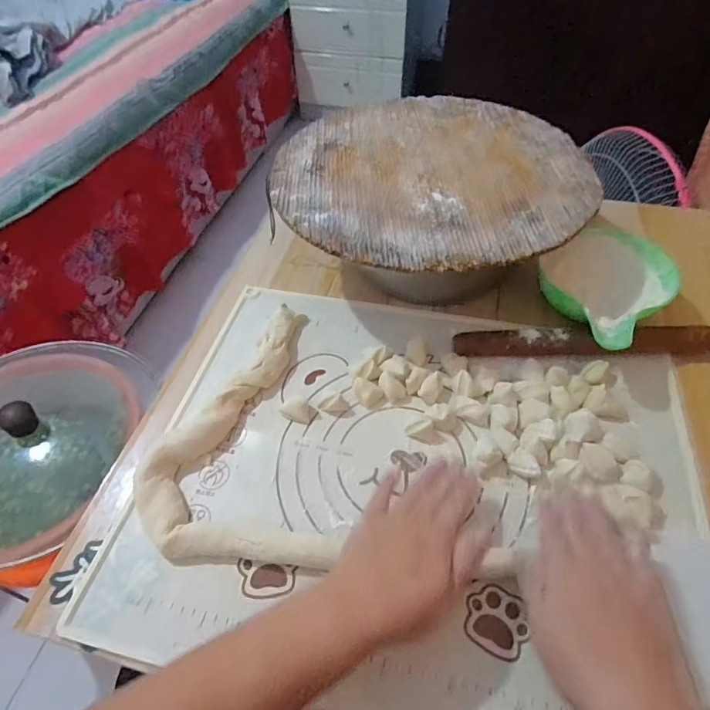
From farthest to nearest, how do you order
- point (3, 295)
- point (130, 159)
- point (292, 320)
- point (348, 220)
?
point (130, 159), point (3, 295), point (292, 320), point (348, 220)

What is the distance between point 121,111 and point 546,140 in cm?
98.9

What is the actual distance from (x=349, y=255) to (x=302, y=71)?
1.76 metres

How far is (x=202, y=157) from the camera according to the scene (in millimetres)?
1379

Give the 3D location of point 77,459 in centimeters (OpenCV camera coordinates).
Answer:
(-38.6, 14.6, 64.5)

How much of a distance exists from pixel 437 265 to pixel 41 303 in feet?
2.96

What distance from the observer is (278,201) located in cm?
51.0

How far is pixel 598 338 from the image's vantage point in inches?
17.98

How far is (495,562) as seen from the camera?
0.38 m

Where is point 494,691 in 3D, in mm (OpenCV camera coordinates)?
(99, 239, 330)

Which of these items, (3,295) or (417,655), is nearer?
(417,655)

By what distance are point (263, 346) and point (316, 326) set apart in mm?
76

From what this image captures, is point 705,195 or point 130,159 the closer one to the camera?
point 705,195

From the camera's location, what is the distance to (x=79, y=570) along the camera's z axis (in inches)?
15.47

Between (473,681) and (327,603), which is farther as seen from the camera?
(473,681)

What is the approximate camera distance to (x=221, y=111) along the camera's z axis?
143.6 cm

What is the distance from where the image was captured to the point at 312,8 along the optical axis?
170.6 cm

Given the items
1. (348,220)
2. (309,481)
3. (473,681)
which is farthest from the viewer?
(348,220)

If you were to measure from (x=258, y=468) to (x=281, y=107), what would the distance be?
176.4cm

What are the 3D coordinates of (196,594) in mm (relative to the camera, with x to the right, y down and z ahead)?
(-129, 195, 377)

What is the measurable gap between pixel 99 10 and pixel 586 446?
1.77 metres

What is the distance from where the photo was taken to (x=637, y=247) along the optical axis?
55.6 centimetres

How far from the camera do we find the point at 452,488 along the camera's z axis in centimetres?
38.1
